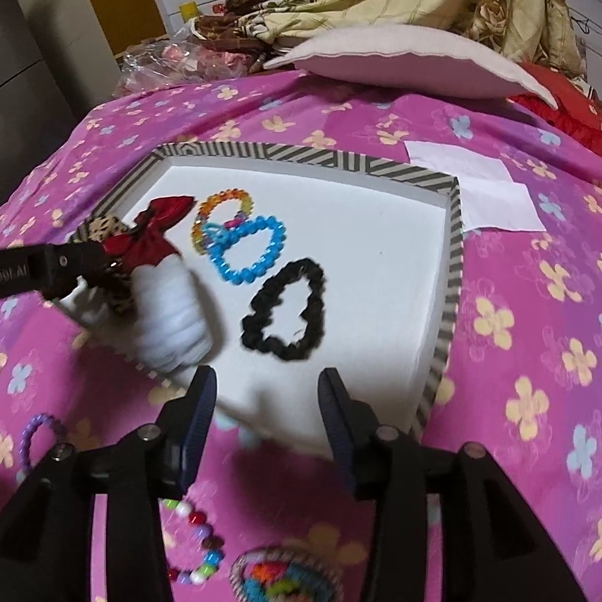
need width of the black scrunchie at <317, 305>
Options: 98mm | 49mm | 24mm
49mm
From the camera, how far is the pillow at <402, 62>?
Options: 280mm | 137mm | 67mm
280mm
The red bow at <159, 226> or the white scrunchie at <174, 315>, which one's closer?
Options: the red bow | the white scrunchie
the white scrunchie
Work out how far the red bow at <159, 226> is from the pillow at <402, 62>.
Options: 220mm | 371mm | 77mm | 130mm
371mm
